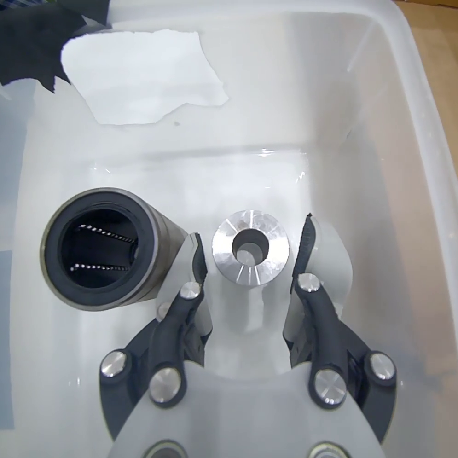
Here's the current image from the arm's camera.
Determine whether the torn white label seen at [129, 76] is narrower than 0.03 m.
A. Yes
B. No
B
